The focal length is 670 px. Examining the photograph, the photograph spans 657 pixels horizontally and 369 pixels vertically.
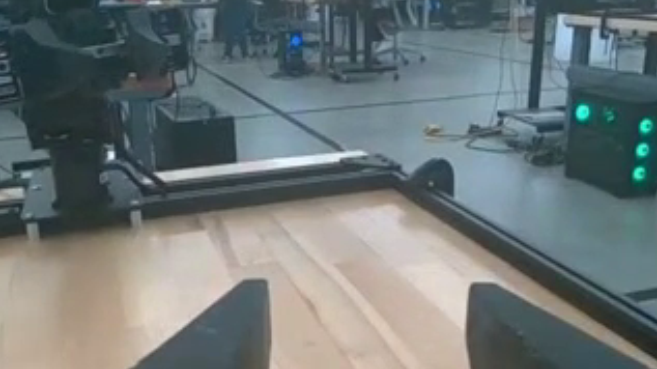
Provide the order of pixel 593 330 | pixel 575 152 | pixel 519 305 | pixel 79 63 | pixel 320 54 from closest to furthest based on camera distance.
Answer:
pixel 519 305 → pixel 593 330 → pixel 79 63 → pixel 575 152 → pixel 320 54

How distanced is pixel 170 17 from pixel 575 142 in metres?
3.390

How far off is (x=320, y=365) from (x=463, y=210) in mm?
308

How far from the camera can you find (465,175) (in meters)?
3.848

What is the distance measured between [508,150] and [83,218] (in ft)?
12.685

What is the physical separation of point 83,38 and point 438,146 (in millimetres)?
3915

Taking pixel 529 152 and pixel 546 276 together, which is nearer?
pixel 546 276

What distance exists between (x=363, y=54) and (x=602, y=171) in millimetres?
2519

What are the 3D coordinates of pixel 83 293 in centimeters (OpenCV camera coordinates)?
(-20.7, 9.2, 55.9)

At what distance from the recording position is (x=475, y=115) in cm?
502.0

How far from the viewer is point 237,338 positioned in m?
0.084

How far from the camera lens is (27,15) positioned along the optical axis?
581 mm

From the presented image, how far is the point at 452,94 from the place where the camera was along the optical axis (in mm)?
5505

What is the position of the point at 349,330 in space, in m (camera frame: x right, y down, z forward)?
(0.015, 0.107, 0.492)

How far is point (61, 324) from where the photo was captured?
50.7cm

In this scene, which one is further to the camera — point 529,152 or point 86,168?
point 529,152

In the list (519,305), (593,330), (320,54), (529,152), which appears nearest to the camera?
(519,305)

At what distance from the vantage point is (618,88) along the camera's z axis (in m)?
3.498

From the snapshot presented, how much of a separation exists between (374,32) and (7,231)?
16.491ft

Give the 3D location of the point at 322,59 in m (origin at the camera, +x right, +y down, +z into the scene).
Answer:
(-0.056, -1.012, 5.534)

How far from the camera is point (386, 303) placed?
532mm

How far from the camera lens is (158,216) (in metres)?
0.741
